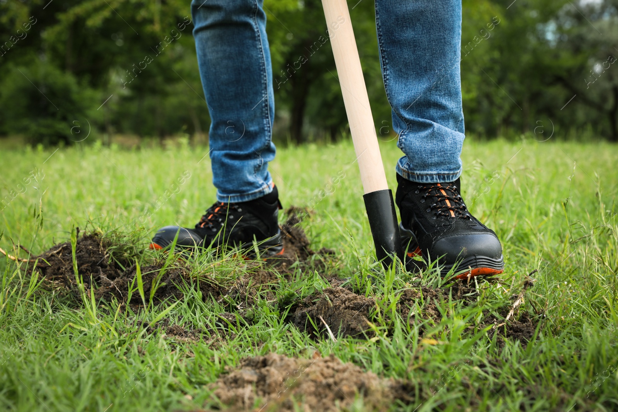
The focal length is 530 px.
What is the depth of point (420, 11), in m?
0.968
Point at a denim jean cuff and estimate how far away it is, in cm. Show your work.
Position in the image: (427, 176)
Endpoints: (397, 173), (459, 177)
Size in the image = √((459 − 397)² + (177 − 173)²) = 62 px
Actual size ≈ 11.8 cm
Distance from the camera = focal length × actual size ÷ size in the image = 530 × 11.8 ÷ 62 = 100.9 cm
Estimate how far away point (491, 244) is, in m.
0.937
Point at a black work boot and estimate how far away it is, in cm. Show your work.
Position in the image: (230, 227)
Endpoints: (153, 238), (277, 221)
Size in the image = √((277 − 153)² + (238 − 221)²) = 125 px
Actual size ≈ 28.9 cm
Distance from the camera = focal length × actual size ÷ size in the image = 530 × 28.9 ÷ 125 = 122.5 cm
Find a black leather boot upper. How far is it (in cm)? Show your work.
Position in the image: (446, 226)
Endpoints: (397, 178), (500, 270)
Size in the image = √((500 − 397)² + (270 − 178)²) = 138 px
Actual size ≈ 25.8 cm
Distance from the camera = focal length × actual size ÷ size in the image = 530 × 25.8 ÷ 138 = 99.1 cm
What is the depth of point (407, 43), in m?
0.990
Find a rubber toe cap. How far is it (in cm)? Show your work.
Position in the image: (467, 247)
Endpoints: (431, 251), (500, 244)
Size in the image = √((500 − 431)² + (251 − 244)²) = 69 px
Actual size ≈ 12.4 cm
Distance from the camera = focal length × actual size ÷ size in the image = 530 × 12.4 ÷ 69 = 95.2 cm
